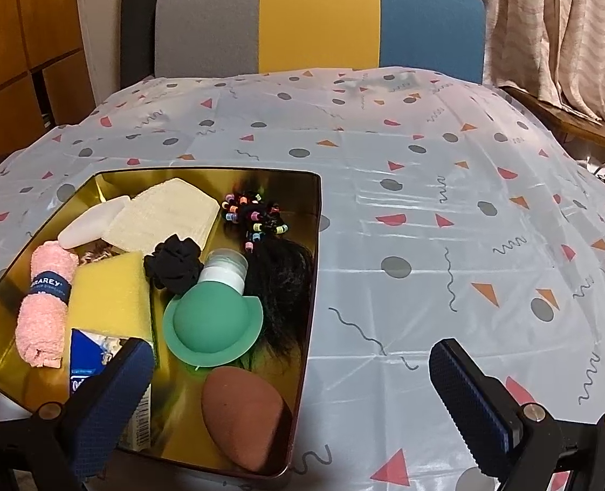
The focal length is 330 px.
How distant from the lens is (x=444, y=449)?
0.18 metres

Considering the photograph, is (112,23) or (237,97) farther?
(112,23)

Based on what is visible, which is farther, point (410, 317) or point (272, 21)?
point (272, 21)

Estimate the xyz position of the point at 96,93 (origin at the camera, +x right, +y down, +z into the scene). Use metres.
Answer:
(-0.989, -0.737, 1.255)

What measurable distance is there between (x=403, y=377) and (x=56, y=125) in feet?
4.69

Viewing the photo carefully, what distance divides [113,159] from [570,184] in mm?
808

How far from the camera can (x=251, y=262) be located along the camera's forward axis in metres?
0.26

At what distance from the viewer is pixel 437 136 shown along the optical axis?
1.816ft

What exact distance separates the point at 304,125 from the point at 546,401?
0.56 meters

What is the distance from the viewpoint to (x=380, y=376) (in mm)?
222

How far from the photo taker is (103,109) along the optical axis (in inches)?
29.42

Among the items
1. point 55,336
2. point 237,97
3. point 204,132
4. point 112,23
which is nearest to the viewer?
point 55,336

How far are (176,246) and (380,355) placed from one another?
173 mm

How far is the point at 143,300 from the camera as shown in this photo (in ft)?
0.75

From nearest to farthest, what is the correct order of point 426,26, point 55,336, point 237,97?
point 55,336 < point 237,97 < point 426,26

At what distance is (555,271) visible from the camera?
12.23 inches

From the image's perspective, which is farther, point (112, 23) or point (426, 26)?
point (112, 23)

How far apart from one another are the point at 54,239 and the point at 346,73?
2.835 ft

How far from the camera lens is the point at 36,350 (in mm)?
188

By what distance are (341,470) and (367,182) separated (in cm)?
33.9

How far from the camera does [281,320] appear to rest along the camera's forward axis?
23.5cm

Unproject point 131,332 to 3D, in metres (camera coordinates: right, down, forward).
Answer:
(-0.119, 0.061, 0.205)

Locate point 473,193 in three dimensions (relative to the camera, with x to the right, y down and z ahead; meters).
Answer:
(0.243, -0.073, 0.422)
